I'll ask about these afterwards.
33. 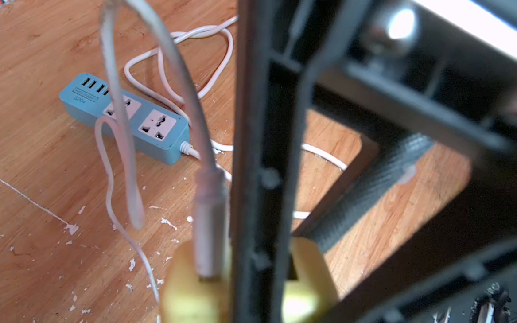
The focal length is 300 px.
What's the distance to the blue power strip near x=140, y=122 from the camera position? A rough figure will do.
35 centimetres
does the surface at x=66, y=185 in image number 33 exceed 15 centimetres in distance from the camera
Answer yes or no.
yes
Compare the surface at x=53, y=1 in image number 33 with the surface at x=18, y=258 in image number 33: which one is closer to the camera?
the surface at x=18, y=258 in image number 33
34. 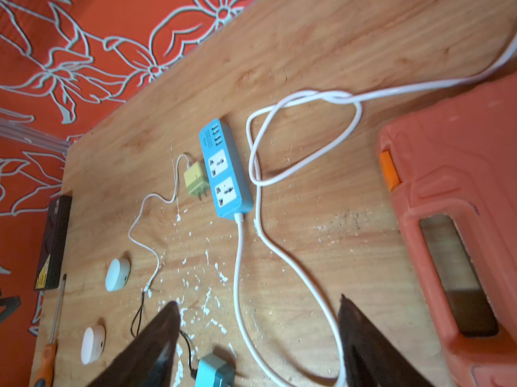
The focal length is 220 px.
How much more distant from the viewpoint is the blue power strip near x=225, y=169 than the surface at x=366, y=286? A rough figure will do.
10 centimetres
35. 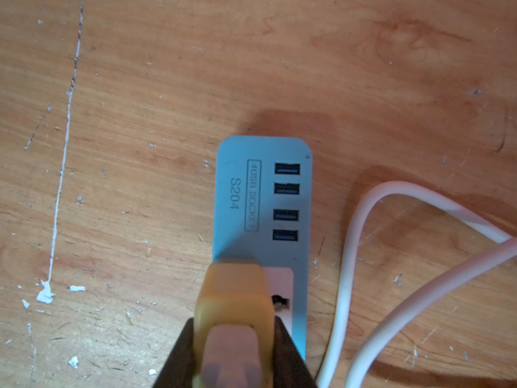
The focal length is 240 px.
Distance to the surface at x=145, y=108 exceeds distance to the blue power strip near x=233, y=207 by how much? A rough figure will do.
3 centimetres
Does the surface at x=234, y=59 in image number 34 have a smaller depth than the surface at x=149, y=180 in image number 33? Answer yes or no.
no
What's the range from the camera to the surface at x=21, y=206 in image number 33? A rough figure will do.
32 centimetres
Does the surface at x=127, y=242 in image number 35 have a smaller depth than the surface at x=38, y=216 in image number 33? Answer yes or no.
yes
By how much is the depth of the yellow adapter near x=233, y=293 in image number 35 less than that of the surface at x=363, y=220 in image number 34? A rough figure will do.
17 centimetres
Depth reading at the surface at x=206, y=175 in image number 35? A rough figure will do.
15 centimetres
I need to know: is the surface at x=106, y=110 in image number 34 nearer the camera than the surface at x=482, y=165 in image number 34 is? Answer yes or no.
no
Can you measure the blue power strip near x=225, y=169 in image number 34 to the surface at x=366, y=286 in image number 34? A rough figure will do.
24 centimetres
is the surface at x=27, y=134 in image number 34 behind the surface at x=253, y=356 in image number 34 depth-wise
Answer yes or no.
yes
